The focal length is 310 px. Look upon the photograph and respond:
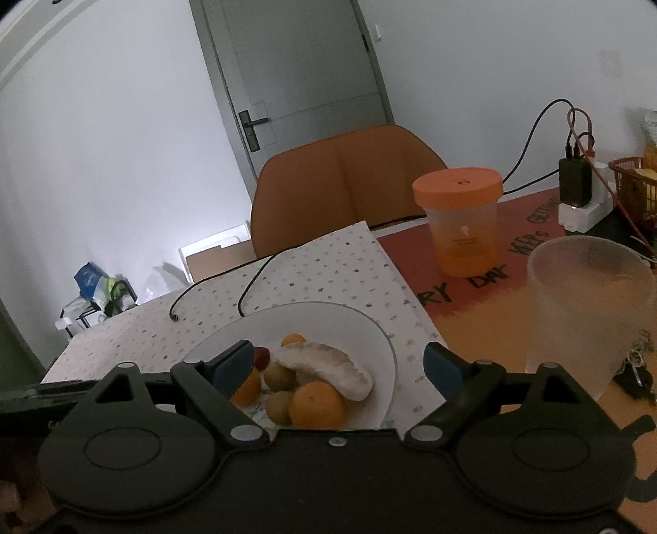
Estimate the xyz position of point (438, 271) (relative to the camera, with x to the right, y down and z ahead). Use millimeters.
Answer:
(119, -2, 352)

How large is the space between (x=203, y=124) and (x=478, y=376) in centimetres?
171.0

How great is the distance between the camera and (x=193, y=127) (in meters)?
1.378

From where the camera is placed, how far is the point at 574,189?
1.035 feet

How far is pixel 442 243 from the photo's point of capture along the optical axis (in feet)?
1.053

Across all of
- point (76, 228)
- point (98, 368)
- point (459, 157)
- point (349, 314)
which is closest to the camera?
point (349, 314)

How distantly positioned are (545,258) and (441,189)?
0.145 m

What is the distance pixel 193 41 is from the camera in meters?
1.161

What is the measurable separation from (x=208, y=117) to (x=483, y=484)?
1.734 m

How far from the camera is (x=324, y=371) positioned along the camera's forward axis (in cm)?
21.2

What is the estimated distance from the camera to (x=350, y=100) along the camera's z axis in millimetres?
1433

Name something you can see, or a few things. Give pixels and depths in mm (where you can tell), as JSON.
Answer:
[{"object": "orange-lidded tub", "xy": [464, 221], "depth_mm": 287}, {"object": "plate", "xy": [370, 324], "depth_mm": 240}, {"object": "basket", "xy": [632, 185]}, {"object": "frosted plastic cup", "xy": [587, 316], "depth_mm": 106}]

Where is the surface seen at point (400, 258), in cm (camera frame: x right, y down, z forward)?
(8.3, -1.9, 40.4)

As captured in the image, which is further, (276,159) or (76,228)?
(76,228)

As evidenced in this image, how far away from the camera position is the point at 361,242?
465mm

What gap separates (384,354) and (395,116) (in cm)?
155.9

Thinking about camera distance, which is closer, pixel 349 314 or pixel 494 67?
pixel 349 314

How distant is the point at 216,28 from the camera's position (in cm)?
113.9
